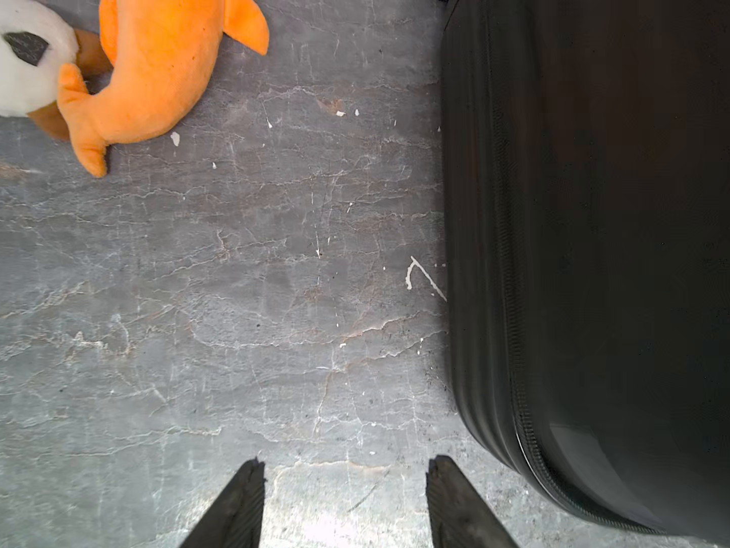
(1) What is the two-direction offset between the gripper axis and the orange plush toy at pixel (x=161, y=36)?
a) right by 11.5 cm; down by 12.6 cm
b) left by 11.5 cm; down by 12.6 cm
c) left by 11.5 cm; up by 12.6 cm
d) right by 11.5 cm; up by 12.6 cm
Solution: c
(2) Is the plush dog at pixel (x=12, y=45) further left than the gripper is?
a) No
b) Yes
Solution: b
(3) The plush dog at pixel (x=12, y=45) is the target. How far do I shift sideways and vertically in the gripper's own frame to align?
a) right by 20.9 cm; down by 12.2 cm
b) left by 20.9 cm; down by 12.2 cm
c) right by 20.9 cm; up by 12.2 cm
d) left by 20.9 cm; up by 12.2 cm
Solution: d
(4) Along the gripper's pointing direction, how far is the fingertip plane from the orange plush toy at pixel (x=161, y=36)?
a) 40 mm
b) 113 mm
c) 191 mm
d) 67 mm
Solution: c
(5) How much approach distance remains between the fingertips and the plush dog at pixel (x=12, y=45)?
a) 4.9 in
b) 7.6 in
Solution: b
